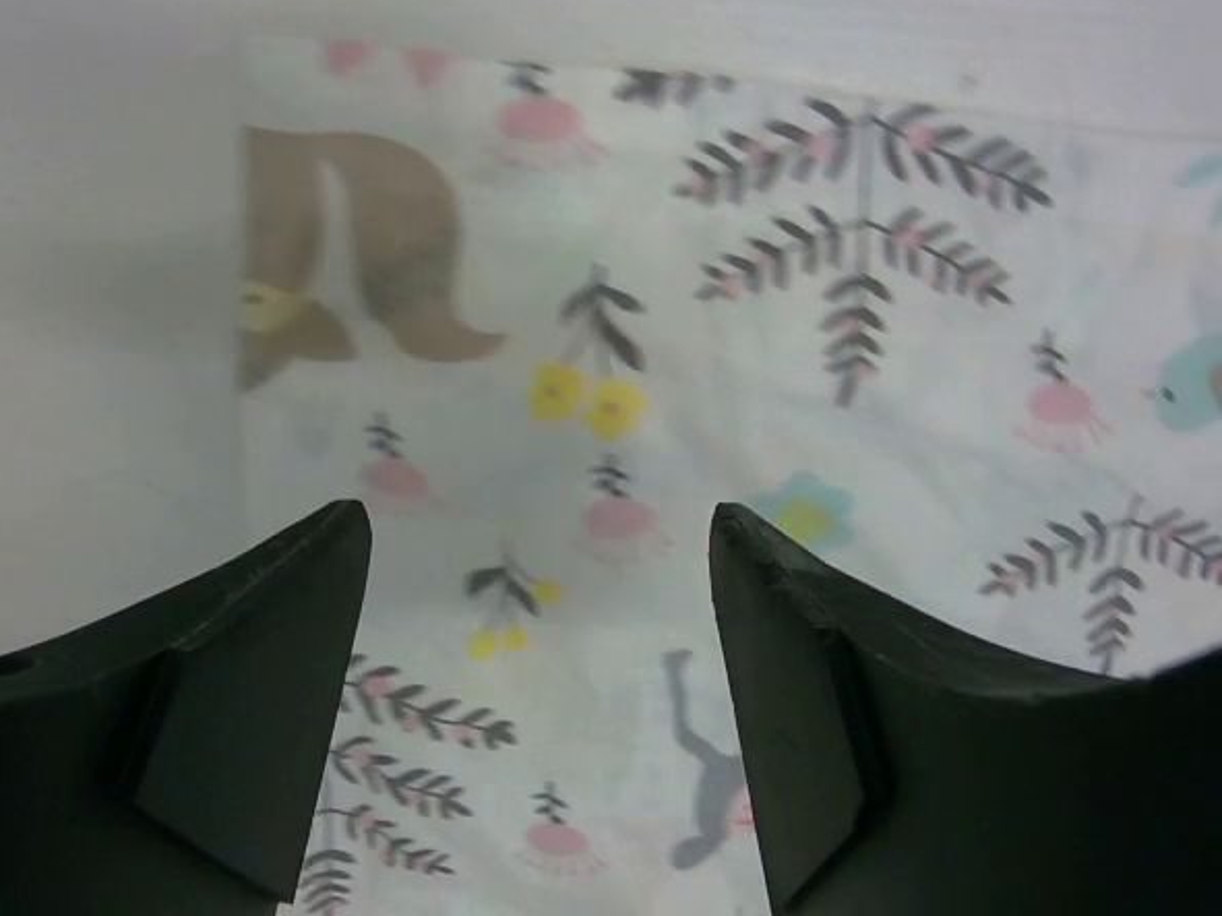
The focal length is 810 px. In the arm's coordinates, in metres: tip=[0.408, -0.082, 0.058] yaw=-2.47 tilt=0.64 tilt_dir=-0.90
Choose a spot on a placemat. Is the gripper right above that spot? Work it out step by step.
Placemat: pixel (830, 338)
Going straight down, the gripper lands at: (542, 444)
Error right in the picture: about 0.068 m
Error up in the picture: about 0.026 m
Picture right, in the arm's axes = (cos(yaw), sin(yaw)) = (cos(-2.47), sin(-2.47)) = (-0.783, -0.622)
Picture up, in the arm's axes = (-sin(yaw), cos(yaw)) = (0.622, -0.783)
Move = error right * picture right + error up * picture up = 0.068 * (-0.783, -0.622) + 0.026 * (0.622, -0.783) = (-0.037, -0.063) m
Goal = tip + move = (0.408, -0.082) + (-0.037, -0.063) = (0.371, -0.145) m
Distance to move = sqrt((-0.037)^2 + (-0.063)^2) = 0.073 m
Lined up (within 0.02 m)? 0.073 >= 0.02, so no
